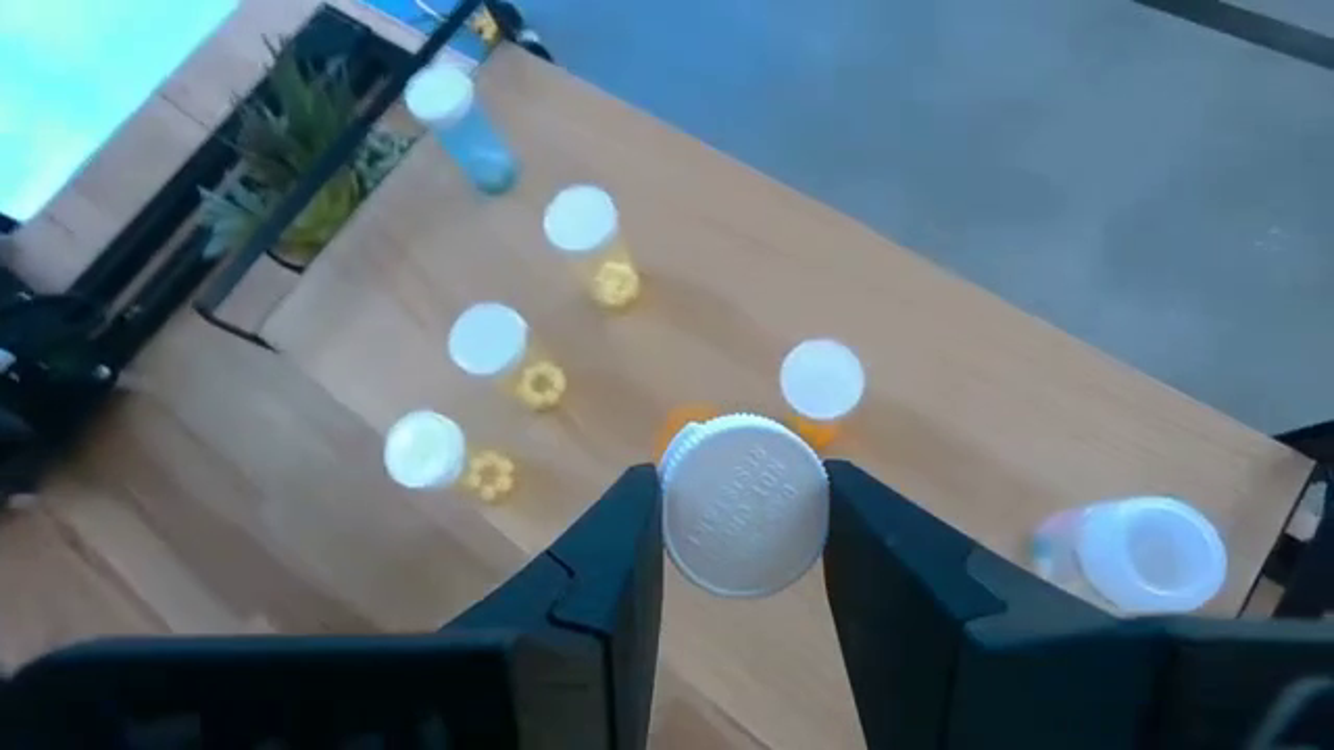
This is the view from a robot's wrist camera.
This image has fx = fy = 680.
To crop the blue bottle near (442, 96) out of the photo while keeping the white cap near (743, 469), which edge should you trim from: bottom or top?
top
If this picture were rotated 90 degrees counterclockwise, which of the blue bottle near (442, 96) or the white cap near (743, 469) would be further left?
the blue bottle
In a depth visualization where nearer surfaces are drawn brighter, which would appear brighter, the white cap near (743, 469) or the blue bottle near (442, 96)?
the white cap
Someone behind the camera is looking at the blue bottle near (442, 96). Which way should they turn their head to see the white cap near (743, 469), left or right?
right
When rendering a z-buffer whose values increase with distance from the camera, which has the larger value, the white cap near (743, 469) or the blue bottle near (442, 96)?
the blue bottle
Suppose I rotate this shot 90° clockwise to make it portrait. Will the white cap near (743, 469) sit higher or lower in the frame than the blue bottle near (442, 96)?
lower
